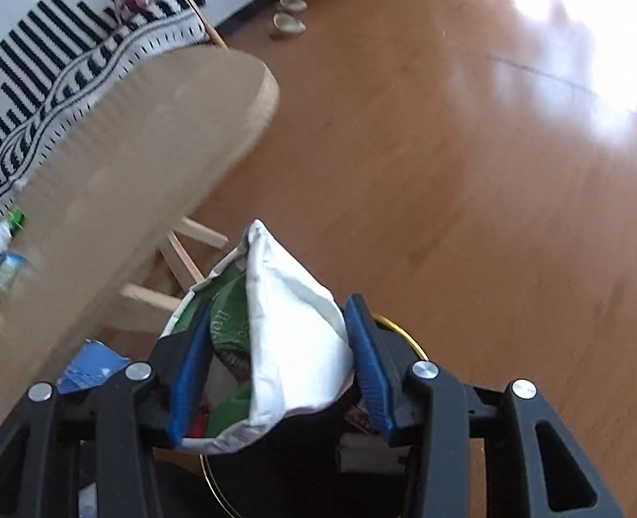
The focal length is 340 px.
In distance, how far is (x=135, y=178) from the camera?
0.247m

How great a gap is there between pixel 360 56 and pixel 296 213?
2.224 feet

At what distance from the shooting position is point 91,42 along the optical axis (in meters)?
1.090

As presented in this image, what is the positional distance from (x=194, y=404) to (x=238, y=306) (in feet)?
0.119

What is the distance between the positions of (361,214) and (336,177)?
0.449ft

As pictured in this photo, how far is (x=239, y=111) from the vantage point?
9.05 inches

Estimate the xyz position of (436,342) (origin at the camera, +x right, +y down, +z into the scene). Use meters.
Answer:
(0.197, 0.141, 0.538)

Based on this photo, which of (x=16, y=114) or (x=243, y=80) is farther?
(x=16, y=114)

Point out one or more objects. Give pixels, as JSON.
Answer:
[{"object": "striped sofa", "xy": [58, 81]}]

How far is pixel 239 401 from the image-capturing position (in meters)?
0.089

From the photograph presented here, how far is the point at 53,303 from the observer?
0.215 m

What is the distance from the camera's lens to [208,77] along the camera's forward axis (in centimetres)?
29.1

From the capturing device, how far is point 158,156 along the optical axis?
0.811 ft

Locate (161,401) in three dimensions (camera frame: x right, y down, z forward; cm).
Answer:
(-3.6, 3.5, 7.0)

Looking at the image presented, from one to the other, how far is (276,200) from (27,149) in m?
0.928

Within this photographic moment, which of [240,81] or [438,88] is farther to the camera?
[438,88]

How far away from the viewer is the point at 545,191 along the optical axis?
56.8 centimetres
